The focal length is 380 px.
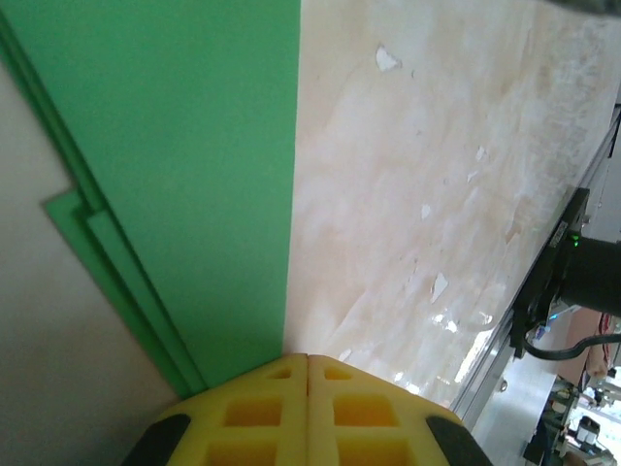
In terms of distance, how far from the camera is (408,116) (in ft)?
0.348

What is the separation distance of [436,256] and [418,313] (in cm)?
2.3

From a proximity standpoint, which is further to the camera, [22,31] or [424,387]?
[424,387]

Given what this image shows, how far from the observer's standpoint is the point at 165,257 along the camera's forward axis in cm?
6.0

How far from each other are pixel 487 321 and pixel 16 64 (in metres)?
0.252

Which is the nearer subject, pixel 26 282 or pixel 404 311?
pixel 26 282

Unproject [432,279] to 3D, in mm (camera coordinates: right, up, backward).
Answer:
(50, -17, -149)

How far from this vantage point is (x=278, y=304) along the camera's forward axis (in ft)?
0.273

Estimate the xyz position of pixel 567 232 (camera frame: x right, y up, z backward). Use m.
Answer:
(0.241, 0.003, -0.346)

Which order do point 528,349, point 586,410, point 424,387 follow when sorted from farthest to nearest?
point 586,410 → point 528,349 → point 424,387

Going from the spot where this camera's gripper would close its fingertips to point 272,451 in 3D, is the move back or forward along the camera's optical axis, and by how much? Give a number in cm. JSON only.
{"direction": "back", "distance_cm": 3.4}

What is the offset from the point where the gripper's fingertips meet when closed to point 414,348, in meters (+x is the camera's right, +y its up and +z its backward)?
(0.044, -0.011, -0.060)

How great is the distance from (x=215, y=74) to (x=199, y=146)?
0.011 meters

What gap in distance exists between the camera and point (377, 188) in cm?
10.4

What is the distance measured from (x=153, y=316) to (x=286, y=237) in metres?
0.030

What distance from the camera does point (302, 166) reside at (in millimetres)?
80

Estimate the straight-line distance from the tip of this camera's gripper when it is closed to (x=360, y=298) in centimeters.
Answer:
2.8

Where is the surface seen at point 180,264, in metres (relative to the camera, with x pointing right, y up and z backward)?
(-0.020, -0.005, -0.062)

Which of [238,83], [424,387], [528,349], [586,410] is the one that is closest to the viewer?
[238,83]

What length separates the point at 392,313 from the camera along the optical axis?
13.0cm

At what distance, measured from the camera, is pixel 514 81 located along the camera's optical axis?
6.51 inches

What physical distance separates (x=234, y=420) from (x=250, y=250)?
3.2 cm

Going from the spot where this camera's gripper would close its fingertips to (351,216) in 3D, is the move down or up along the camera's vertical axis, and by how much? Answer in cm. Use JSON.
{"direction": "up", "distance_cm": 3.9}

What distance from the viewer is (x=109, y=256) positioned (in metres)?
0.054

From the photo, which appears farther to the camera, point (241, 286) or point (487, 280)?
point (487, 280)

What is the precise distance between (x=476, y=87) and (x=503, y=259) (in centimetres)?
12.6

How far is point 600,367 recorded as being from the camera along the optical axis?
753 mm
